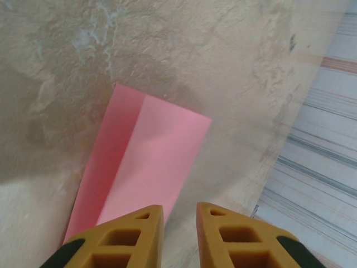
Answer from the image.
Let me check the distance from the ribbed wall at x=323, y=145 to the paper at x=150, y=162. In millimeters, please.
Answer:
619 millimeters
Identify the one closer to the camera: the paper at x=150, y=162 or the ribbed wall at x=323, y=145.
Answer:
The paper
Which object, the surface at x=170, y=128 or the surface at x=203, y=186, has more distance to the camera?
Answer:
The surface at x=203, y=186
distance from camera to the surface at x=197, y=184 in millimeters?
Answer:
229 millimeters
Estimate the distance that separates the surface at x=203, y=186 and the surface at x=30, y=31. In millimeters, please.
Answer:
214 millimeters
the depth at the surface at x=191, y=241 in millimeters?
Answer:
299 millimeters
Out of the surface at x=30, y=31 and the surface at x=280, y=135, which is closer in?
Answer:
The surface at x=30, y=31
